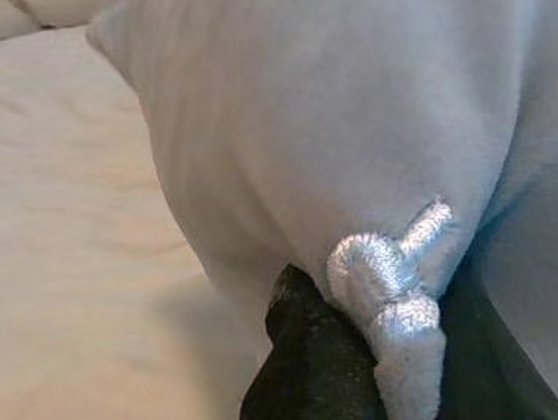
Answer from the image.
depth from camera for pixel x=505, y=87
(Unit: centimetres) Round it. Roughly 9 cm.
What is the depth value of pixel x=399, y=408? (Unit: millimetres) Roughly 62 mm.
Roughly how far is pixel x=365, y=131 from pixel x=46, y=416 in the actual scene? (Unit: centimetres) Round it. Roughly 34 cm.
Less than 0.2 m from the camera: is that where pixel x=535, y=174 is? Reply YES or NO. YES.
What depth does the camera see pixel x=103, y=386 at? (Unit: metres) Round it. Roughly 0.38 m.
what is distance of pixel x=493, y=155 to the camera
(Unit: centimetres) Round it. Roughly 8 cm.
